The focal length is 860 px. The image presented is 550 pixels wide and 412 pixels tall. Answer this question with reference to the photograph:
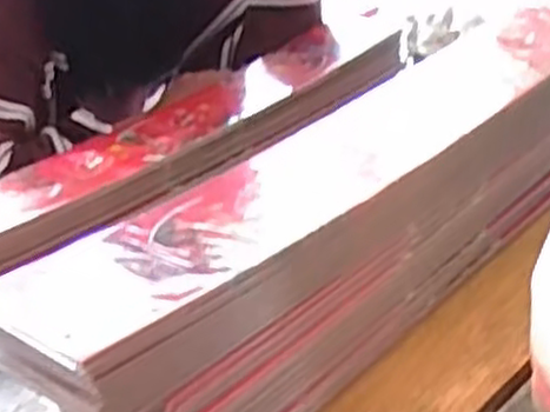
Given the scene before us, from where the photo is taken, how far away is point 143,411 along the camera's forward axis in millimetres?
415

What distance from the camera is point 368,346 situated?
521mm

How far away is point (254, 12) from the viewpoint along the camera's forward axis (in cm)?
105.3

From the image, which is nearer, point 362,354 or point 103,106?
point 362,354

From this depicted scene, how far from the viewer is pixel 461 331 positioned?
549mm

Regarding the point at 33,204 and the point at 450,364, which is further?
the point at 33,204

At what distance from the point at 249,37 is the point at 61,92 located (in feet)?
0.776

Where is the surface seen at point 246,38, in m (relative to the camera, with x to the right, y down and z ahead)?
(-0.031, -0.198, 1.064)

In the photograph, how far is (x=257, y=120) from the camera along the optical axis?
81.9 centimetres

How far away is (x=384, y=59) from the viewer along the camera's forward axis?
93.2cm

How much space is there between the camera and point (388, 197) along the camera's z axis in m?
0.532

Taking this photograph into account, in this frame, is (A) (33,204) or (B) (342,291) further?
(A) (33,204)

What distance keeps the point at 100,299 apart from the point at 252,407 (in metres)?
0.122

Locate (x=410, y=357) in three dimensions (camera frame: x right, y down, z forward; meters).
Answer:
(0.086, 0.095, 0.531)

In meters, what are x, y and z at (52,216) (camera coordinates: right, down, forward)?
(-0.174, 0.010, 0.695)

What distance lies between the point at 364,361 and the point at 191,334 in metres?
0.134

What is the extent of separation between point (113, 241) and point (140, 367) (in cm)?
12.7

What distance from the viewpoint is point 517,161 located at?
2.015 feet

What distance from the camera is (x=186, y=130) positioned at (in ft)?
2.700

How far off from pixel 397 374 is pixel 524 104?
23.5cm

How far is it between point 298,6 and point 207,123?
307 millimetres

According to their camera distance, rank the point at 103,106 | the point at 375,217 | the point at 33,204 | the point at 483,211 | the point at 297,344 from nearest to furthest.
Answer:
the point at 297,344
the point at 375,217
the point at 483,211
the point at 33,204
the point at 103,106

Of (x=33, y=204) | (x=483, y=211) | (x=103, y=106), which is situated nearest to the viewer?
(x=483, y=211)
